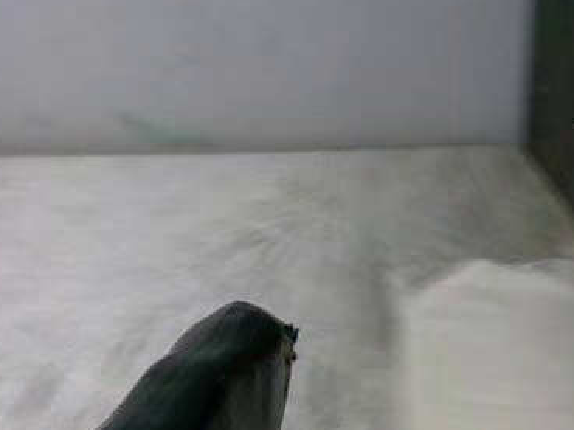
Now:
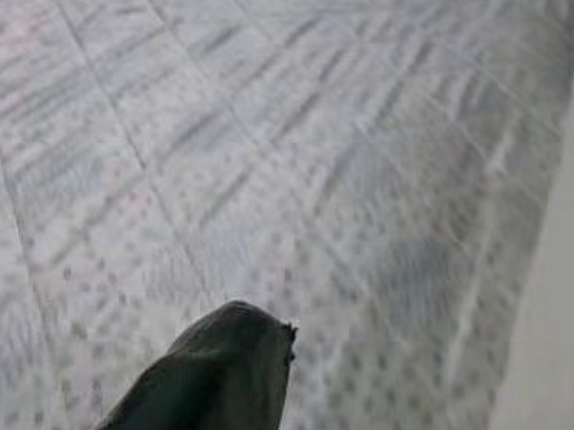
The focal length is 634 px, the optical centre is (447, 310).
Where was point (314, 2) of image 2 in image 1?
[130, 310]
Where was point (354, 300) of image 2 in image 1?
out of view
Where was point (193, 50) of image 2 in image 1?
[8, 412]
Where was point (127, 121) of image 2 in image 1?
out of view
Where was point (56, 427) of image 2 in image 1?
out of view
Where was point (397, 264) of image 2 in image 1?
out of view
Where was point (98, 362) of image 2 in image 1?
out of view
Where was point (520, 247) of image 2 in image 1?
out of view
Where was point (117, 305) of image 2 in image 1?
out of view
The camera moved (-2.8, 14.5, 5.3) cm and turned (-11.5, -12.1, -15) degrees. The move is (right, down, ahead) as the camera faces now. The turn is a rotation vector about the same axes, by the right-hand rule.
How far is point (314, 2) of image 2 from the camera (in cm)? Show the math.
In image 1: (130, 310)
Lens distortion: small
Without the rotation = (130, 310) rotated by (11.5, 12.1, 15) degrees = (302, 125)
Shift in y = 125 - 2 = 123 px
Pixels from centre = 125 - 310 = -185 px
Depth = (focal length * move down - pixels from centre * move ahead) / shift = (634 * 14.5 - (-185) * 5.3) / 123 = (9193 - (-980.5)) / 123 = 10173.5 / 123 = 82.7 cm
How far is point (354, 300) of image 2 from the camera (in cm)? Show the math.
In image 1: out of view, so can't triangulate
Estimated depth ≈ 44.4 cm
